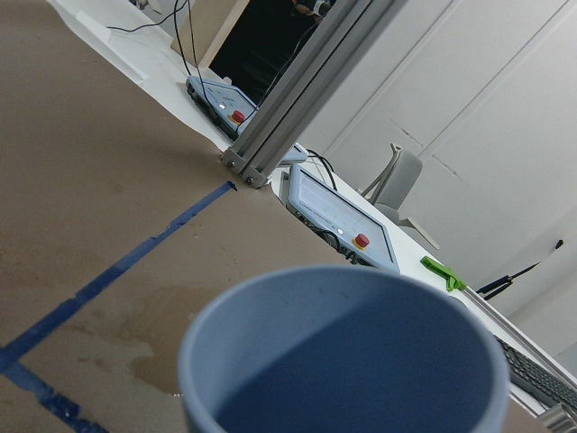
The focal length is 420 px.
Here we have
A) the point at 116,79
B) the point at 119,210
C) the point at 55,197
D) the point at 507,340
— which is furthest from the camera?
the point at 507,340

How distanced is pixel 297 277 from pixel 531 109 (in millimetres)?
2487

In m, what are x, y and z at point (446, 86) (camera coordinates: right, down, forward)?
(0.850, -0.698, 2.256)

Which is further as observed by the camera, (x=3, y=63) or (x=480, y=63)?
(x=480, y=63)

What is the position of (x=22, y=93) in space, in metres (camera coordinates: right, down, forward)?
(-0.258, -0.118, 0.401)

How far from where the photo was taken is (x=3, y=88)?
15.29 inches

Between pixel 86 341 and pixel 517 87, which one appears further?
pixel 517 87

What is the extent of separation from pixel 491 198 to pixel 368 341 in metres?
2.52

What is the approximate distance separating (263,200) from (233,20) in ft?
2.61

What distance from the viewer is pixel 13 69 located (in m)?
0.42

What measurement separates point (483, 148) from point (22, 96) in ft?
7.73

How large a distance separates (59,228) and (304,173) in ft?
2.35

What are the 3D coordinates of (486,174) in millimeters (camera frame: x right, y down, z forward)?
(1117, -230, 2366)

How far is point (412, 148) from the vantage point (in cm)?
240.9

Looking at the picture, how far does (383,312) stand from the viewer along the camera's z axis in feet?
0.50

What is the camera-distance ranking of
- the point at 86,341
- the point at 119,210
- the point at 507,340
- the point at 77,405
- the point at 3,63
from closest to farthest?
the point at 77,405 → the point at 86,341 → the point at 119,210 → the point at 3,63 → the point at 507,340

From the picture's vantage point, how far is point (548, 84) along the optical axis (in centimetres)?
214.6

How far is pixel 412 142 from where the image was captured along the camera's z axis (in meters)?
2.40

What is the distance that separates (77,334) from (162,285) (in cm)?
8.4

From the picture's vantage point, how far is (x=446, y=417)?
0.423 feet

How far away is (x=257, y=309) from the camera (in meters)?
0.14

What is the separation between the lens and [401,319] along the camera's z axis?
5.82 inches
